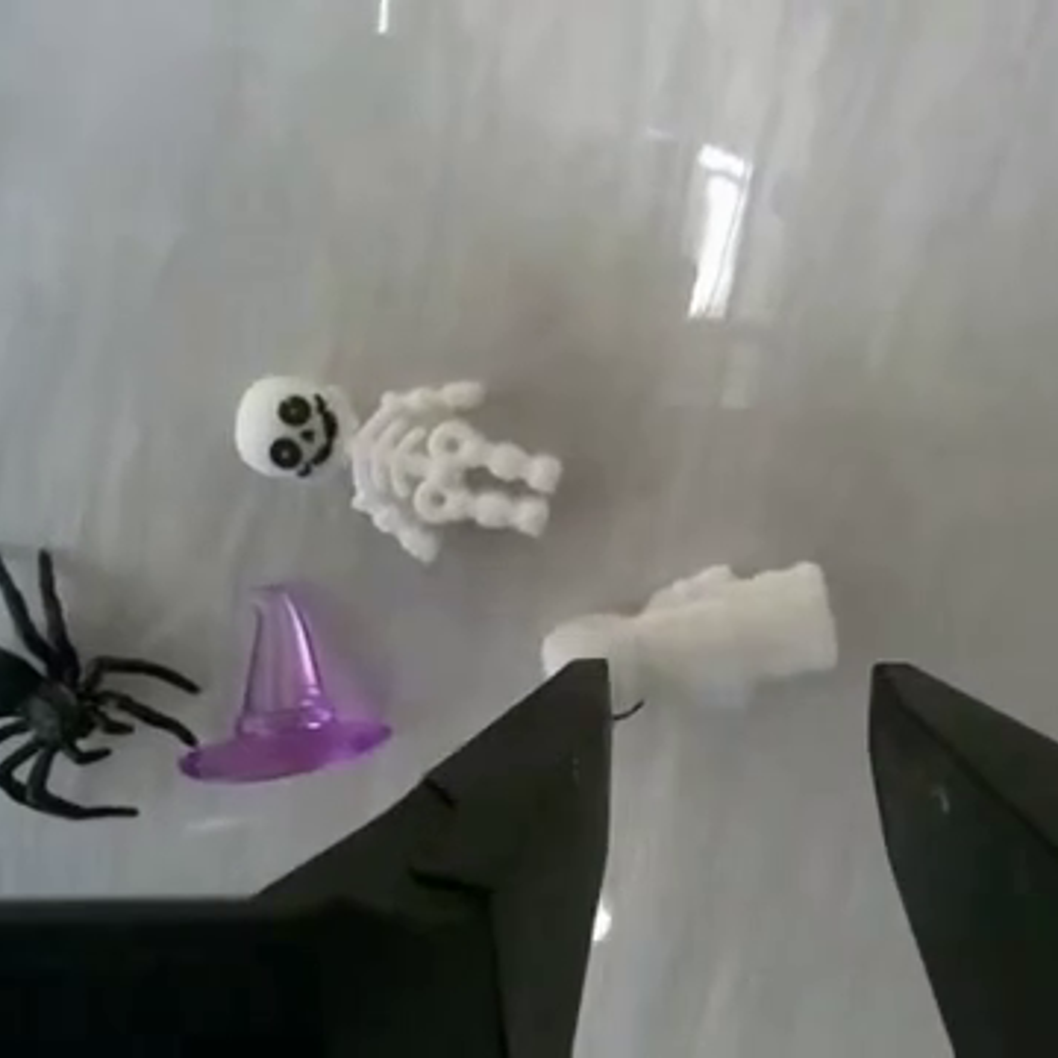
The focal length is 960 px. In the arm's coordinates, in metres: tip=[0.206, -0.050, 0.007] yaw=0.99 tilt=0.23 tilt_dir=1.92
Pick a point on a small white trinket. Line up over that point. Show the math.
Small white trinket: at (697, 636)
Spot straight below the gripper: (735, 690)
Offset right in the picture: about -0.004 m
Offset up in the picture: about 0.007 m
Picture right, in the arm's axes = (cos(yaw), sin(yaw)) = (cos(0.99), sin(0.99)) = (0.549, 0.836)
Picture up, in the arm's axes = (-sin(yaw), cos(yaw)) = (-0.836, 0.549)
Move = offset right * picture right + offset up * picture up = -0.004 * (0.549, 0.836) + 0.007 * (-0.836, 0.549) = (-0.008, 0.000) m
Goal = tip + move = (0.206, -0.050) + (-0.008, 0.000) = (0.198, -0.050) m
Distance to move = sqrt((-0.008)^2 + 0.000^2) = 0.008 m
Lined up to begin with (within 0.02 m)? 0.008 < 0.02, so yes
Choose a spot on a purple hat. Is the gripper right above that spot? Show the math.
Purple hat: at (283, 692)
Spot straight below the gripper: (735, 690)
Offset right in the picture: about -0.054 m
Offset up in the picture: about 0.000 m
Picture right, in the arm's axes = (cos(yaw), sin(yaw)) = (cos(0.99), sin(0.99)) = (0.549, 0.836)
Picture up, in the arm's axes = (-sin(yaw), cos(yaw)) = (-0.836, 0.549)
Move = offset right * picture right + offset up * picture up = -0.054 * (0.549, 0.836) + 0.000 * (-0.836, 0.549) = (-0.030, -0.045) m
Goal = tip + move = (0.206, -0.050) + (-0.030, -0.045) = (0.176, -0.095) m
Distance to move = sqrt((-0.030)^2 + (-0.045)^2) = 0.054 m
Lined up (within 0.02 m)? 0.054 >= 0.02, so no
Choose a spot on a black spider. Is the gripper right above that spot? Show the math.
Black spider: at (33, 706)
Spot straight below the gripper: (735, 690)
Offset right in the picture: about -0.082 m
Offset up in the picture: about 0.000 m
Picture right, in the arm's axes = (cos(yaw), sin(yaw)) = (cos(0.99), sin(0.99)) = (0.549, 0.836)
Picture up, in the arm's axes = (-sin(yaw), cos(yaw)) = (-0.836, 0.549)
Move = offset right * picture right + offset up * picture up = -0.082 * (0.549, 0.836) + 0.000 * (-0.836, 0.549) = (-0.045, -0.069) m
Goal = tip + move = (0.206, -0.050) + (-0.045, -0.069) = (0.161, -0.119) m
Distance to move = sqrt((-0.045)^2 + (-0.069)^2) = 0.082 m
Lined up (within 0.02 m)? 0.082 >= 0.02, so no
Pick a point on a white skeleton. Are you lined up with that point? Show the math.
White skeleton: at (407, 465)
Spot straight below the gripper: (735, 690)
Offset right in the picture: about -0.038 m
Offset up in the picture: about 0.028 m
Picture right, in the arm's axes = (cos(yaw), sin(yaw)) = (cos(0.99), sin(0.99)) = (0.549, 0.836)
Picture up, in the arm's axes = (-sin(yaw), cos(yaw)) = (-0.836, 0.549)
Move = offset right * picture right + offset up * picture up = -0.038 * (0.549, 0.836) + 0.028 * (-0.836, 0.549) = (-0.044, -0.016) m
Goal = tip + move = (0.206, -0.050) + (-0.044, -0.016) = (0.162, -0.066) m
Distance to move = sqrt((-0.044)^2 + (-0.016)^2) = 0.047 m
Lined up (within 0.02 m)? 0.047 >= 0.02, so no
